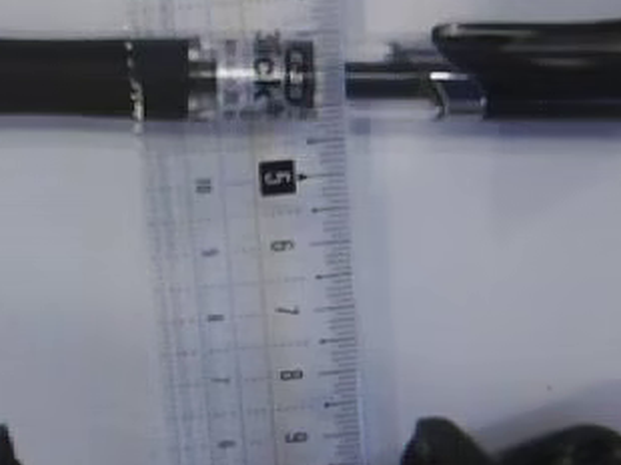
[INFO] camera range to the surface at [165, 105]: 0.138 meters
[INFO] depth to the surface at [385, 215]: 0.155 meters
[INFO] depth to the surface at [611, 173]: 0.158 meters
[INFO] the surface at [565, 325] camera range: 0.162 meters
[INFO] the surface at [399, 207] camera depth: 0.155 meters
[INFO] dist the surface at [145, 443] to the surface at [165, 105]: 0.056 meters
